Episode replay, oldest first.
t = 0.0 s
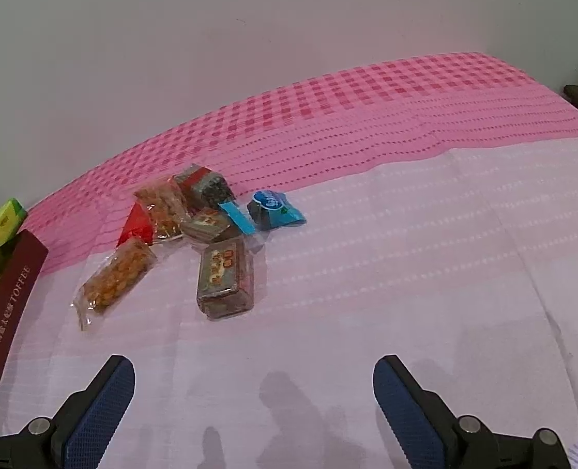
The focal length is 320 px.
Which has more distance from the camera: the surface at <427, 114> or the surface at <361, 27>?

surface at <361, 27>

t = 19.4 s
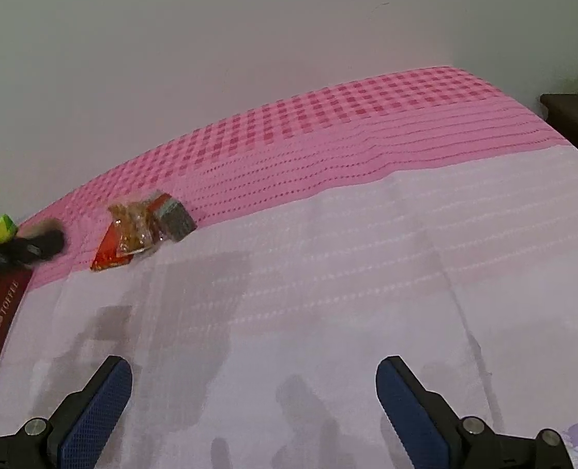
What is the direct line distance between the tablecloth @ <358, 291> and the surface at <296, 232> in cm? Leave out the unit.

8.3

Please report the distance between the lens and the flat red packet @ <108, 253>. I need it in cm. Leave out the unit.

32.3

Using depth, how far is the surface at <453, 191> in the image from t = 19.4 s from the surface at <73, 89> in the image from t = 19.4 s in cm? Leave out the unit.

62.1

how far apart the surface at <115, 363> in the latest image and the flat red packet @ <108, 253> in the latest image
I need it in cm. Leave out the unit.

28.0

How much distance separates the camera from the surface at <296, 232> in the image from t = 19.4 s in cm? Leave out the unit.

26.8

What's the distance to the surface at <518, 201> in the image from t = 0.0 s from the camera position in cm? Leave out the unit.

20.1

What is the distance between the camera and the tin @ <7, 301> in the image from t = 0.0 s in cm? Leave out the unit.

27.4

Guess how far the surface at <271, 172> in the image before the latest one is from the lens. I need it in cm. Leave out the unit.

31.3

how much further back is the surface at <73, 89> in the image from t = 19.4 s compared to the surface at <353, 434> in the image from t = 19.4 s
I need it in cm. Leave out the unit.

30.8

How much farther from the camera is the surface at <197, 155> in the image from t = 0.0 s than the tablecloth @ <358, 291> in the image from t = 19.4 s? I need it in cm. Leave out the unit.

19.4

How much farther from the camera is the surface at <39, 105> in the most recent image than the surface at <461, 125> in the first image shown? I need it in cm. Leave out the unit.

15.8

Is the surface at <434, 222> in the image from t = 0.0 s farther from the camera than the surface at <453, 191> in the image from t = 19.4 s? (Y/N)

N.

